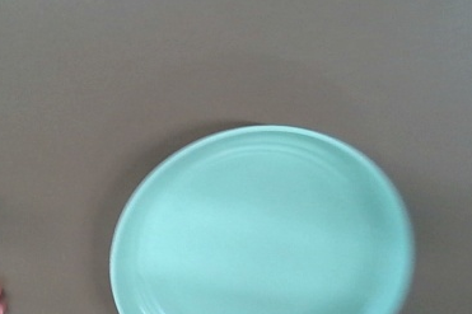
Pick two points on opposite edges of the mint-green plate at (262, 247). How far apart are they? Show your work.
Real size ≈ 19.9 cm
Edges: (111, 260), (412, 260)
Size in the image = 412 − 111 = 301 px
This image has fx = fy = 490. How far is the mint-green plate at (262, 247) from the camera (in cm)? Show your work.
Depth = focal length × real size ÷ size in the image = 490 × 19.9 ÷ 301 = 32.4 cm
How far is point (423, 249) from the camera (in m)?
0.35
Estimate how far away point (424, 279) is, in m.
0.35
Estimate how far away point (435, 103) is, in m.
0.31
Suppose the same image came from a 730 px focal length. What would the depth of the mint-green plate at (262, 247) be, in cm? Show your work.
Depth = focal length × real size ÷ size in the image = 730 × 19.9 ÷ 301 = 48.3 cm
